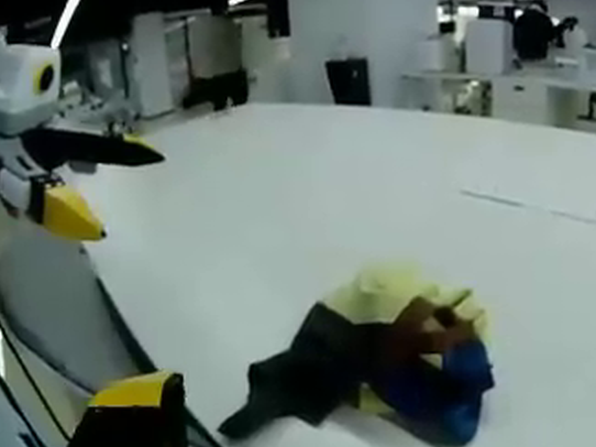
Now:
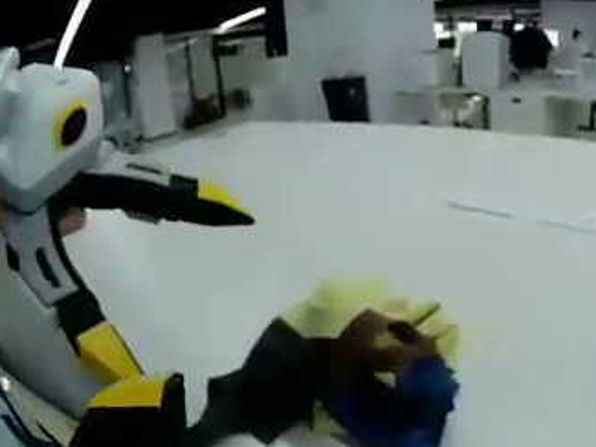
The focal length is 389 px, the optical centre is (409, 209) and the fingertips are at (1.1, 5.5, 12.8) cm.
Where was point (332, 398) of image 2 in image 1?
[379, 379]
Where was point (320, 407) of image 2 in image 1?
[367, 389]
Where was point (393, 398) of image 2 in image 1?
[438, 378]
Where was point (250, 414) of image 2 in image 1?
[295, 397]
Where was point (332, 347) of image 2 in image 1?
[382, 331]
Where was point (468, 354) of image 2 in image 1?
[496, 336]
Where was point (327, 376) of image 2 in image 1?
[374, 359]
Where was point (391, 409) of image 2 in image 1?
[436, 388]
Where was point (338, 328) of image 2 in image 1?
[393, 314]
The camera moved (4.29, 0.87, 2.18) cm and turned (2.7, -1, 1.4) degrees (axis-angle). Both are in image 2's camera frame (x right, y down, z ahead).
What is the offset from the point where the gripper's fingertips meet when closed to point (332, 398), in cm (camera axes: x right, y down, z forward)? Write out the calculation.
Match in image 1: (379, 379)
Lens distortion: too large to triangulate
Estimated depth ≈ 25.6 cm
Right of the camera ≈ -5.6 cm
Down from the camera ≈ 13.8 cm
Offset = (right, down, depth) − fingertips = (-5.6, 13.8, 25.6) − (1.1, 5.5, 12.8) = (-6.7, 8.3, 12.8) cm
Would closing now pinch that exact spot? no
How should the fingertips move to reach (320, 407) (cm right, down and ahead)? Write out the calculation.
Match in image 1: (367, 389)
Lens distortion: too large to triangulate
Estimated depth ≈ 26.9 cm
Right of the camera ≈ -7.0 cm
Down from the camera ≈ 15.5 cm
Offset = (right, down, depth) − fingertips = (-7.0, 15.5, 26.9) − (1.1, 5.5, 12.8) = (-8.1, 10.0, 14.1) cm
Would closing now pinch that exact spot? no
